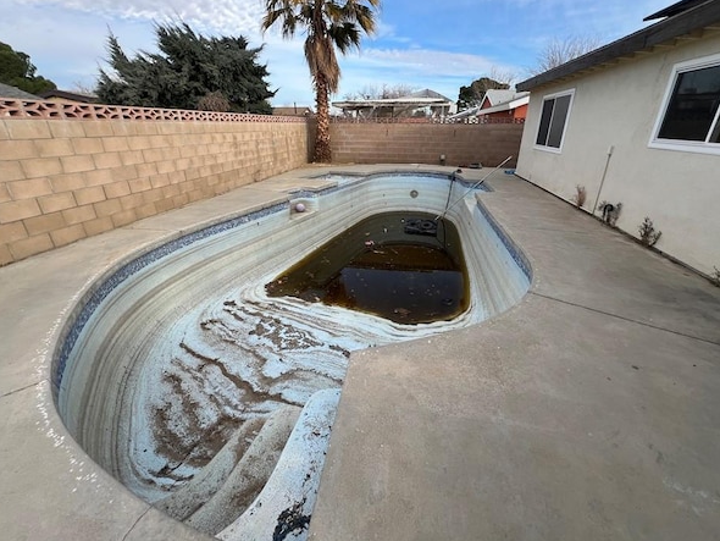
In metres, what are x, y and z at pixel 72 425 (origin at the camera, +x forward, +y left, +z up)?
(2.07, 1.81, -0.98)

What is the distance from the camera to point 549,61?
22.1 meters

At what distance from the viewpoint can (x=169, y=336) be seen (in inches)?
145

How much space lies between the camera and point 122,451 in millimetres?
2406

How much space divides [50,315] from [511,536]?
319 centimetres

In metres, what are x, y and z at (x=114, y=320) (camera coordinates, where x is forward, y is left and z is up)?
(3.30, 2.48, -0.51)

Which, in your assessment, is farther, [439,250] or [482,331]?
[439,250]

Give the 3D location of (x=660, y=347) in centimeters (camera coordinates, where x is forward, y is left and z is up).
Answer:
(198, -194, -49)

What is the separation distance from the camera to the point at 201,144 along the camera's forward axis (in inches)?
239

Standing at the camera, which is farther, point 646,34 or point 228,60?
point 228,60

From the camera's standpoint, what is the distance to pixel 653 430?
1437 mm

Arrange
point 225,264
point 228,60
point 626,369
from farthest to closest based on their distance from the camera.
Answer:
point 228,60, point 225,264, point 626,369

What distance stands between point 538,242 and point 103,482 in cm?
418

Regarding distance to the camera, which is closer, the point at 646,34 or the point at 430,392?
the point at 430,392

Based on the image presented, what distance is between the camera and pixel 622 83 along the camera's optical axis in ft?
14.7

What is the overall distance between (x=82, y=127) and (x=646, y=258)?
6.73m

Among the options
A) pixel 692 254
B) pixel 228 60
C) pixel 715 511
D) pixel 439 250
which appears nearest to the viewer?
pixel 715 511

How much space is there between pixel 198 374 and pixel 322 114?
9.65m

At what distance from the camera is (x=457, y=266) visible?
5963 mm

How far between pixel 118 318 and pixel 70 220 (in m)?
1.50

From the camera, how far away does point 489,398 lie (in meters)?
1.62

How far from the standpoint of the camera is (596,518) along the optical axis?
3.66 feet

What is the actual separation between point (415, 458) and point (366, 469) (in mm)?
212
